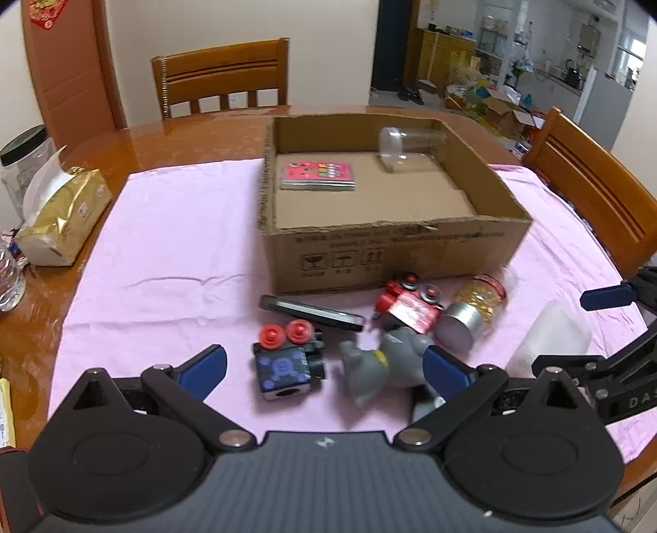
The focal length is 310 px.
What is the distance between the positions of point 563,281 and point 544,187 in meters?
0.228

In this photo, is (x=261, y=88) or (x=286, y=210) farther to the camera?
(x=261, y=88)

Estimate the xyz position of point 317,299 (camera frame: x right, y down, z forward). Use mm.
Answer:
(-6, 21, 269)

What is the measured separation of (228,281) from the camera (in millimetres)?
276

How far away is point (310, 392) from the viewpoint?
8.48 inches

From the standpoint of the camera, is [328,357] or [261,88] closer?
[328,357]

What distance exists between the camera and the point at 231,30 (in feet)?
4.558

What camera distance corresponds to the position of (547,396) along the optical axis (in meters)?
0.073

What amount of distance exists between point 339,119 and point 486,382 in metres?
0.393

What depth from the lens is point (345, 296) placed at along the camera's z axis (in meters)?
0.273

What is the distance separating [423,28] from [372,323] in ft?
13.295

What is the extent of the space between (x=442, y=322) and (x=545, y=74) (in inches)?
200.89

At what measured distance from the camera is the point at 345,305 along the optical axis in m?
0.266

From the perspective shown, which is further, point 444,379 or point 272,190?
point 272,190

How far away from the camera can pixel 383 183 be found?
367 millimetres

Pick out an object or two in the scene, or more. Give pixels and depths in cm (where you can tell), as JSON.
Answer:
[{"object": "open cardboard box", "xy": [394, 250], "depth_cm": 24.2}, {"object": "white plastic box", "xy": [550, 340]}, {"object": "pink card pack", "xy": [317, 175], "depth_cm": 34.9}, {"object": "gold-filled jar", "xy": [476, 308], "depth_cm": 22.0}, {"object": "gold tissue pack", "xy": [62, 213]}, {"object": "clear jar", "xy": [405, 142]}]

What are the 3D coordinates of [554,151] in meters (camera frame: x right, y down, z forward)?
(0.499, -0.272, 0.484)

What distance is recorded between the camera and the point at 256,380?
21.9cm
